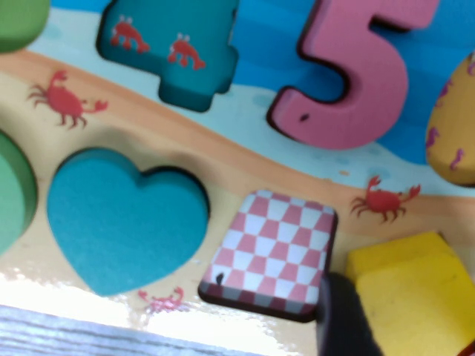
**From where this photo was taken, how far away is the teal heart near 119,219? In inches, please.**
3.7 inches, roughly.

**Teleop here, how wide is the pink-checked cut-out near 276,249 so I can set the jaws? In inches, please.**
1.1 inches, roughly.

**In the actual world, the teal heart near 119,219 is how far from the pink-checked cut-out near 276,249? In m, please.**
Roughly 0.040 meters.

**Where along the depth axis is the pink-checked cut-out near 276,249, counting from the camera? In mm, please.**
Somewhere near 112 millimeters.

